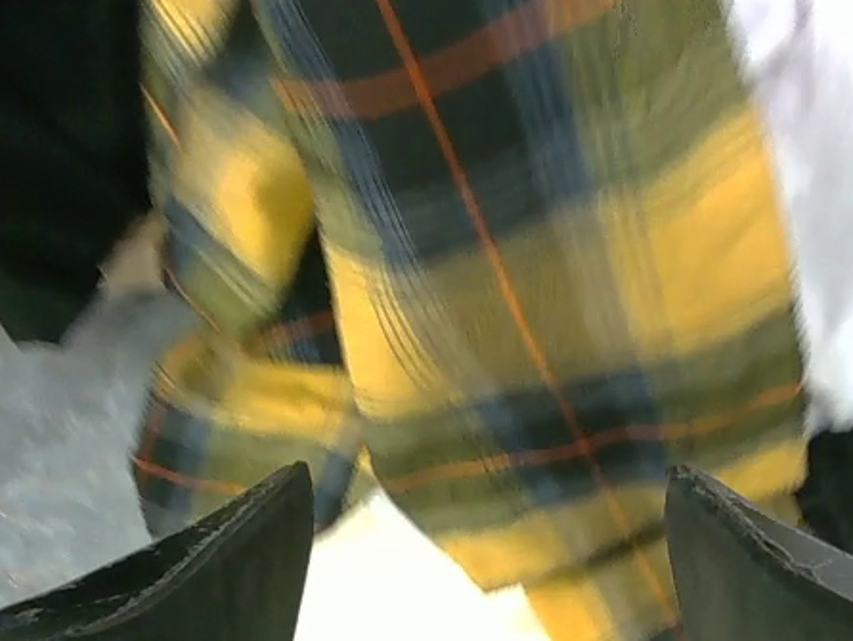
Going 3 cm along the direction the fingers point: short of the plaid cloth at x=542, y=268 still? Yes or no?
yes

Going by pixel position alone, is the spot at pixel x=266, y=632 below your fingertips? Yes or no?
Yes.

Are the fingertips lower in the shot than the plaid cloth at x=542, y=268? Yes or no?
Yes.

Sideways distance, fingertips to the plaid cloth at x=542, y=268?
12 mm to the right.

